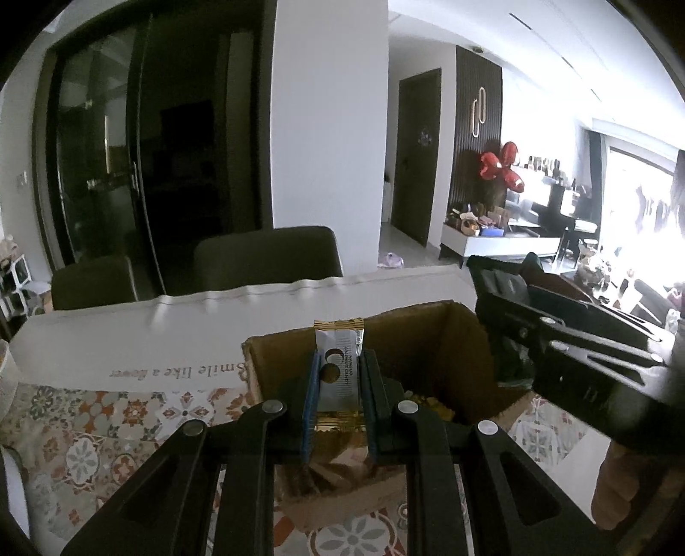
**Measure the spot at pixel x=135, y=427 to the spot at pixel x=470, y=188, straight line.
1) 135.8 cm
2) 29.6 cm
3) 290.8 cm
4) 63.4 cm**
3) 290.8 cm

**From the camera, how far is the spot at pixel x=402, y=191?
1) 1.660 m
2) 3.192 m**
2) 3.192 m

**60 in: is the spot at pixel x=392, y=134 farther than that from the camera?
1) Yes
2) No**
1) Yes

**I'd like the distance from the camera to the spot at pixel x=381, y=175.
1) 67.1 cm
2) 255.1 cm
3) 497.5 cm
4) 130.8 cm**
4) 130.8 cm

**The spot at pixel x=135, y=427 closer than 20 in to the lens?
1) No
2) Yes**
2) Yes

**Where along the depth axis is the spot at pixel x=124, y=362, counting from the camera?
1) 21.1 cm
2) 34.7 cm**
2) 34.7 cm

